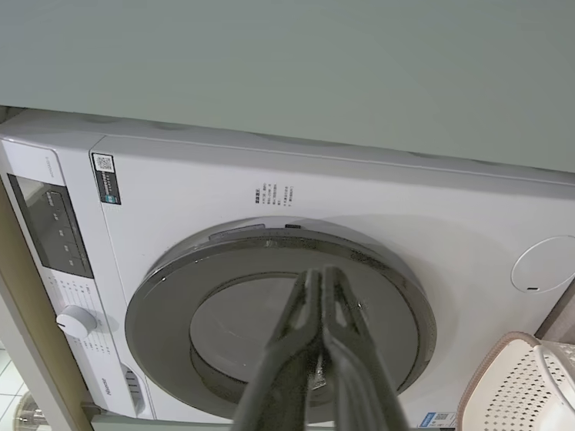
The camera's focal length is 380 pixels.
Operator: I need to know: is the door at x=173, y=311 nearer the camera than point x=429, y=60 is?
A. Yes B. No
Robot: B.
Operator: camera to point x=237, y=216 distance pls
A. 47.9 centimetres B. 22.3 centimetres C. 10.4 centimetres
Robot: A.
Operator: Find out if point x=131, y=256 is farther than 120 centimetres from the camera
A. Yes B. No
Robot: B.
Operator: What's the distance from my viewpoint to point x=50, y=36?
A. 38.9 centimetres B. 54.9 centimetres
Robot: A.
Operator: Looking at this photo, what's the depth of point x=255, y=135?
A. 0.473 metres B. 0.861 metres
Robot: A.
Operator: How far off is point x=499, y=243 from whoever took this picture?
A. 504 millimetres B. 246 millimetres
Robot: A.
